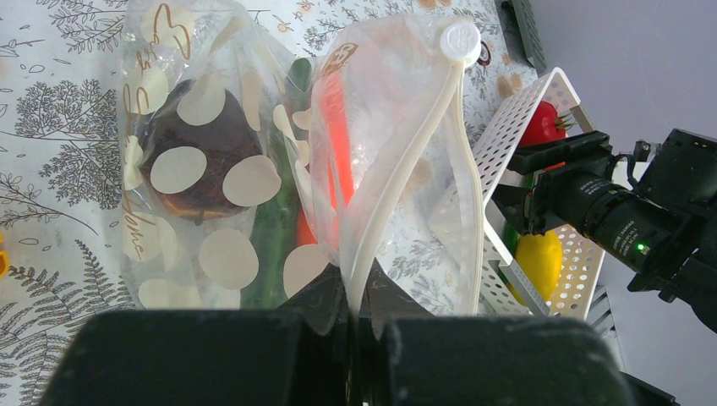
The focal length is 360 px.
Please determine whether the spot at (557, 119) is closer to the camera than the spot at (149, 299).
Nope.
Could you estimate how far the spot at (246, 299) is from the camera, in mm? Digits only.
245
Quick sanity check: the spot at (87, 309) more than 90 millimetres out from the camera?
Yep.
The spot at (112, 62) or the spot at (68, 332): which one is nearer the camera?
spot at (68, 332)
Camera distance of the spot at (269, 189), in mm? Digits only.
253
